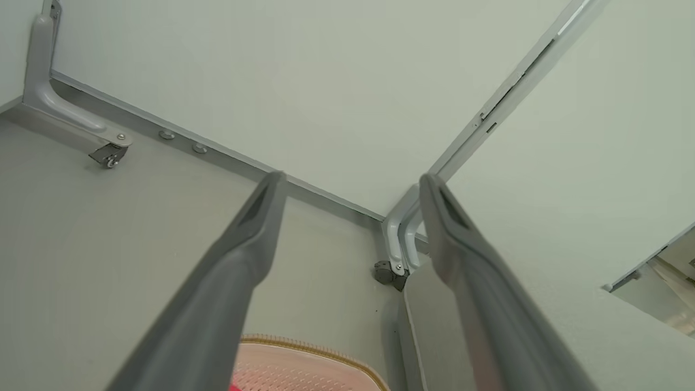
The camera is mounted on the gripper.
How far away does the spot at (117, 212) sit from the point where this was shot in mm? 646 millimetres or so.
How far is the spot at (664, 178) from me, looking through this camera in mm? Looks like 1030 millimetres.
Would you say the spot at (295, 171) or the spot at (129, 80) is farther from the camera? It would be the spot at (295, 171).
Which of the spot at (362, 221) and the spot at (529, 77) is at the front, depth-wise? That's the spot at (529, 77).
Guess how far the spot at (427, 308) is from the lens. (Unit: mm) 681 millimetres or so.
